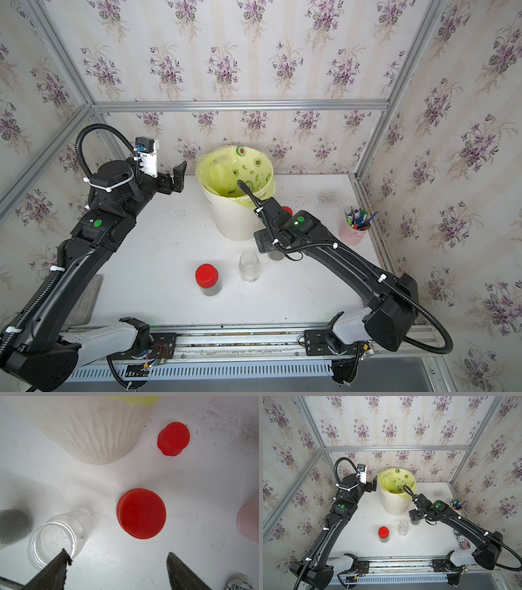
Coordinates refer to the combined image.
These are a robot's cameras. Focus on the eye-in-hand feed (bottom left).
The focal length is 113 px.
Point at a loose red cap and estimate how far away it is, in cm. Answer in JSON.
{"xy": [173, 438], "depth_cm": 26.4}
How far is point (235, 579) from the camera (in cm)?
27.4
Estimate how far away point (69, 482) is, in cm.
28.2
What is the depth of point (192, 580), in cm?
6.5
